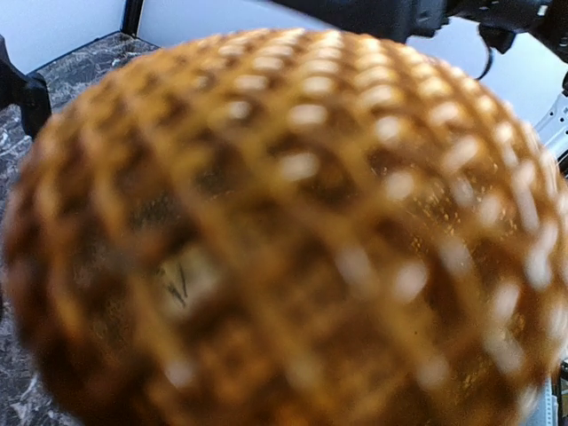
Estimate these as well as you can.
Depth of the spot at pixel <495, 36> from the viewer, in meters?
0.129 m
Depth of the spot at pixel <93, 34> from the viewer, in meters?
0.488 m
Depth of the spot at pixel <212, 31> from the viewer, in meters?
0.562 m
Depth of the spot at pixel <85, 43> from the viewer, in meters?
0.481 m
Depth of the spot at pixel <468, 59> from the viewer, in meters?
0.445 m
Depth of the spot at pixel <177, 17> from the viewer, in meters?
0.554 m
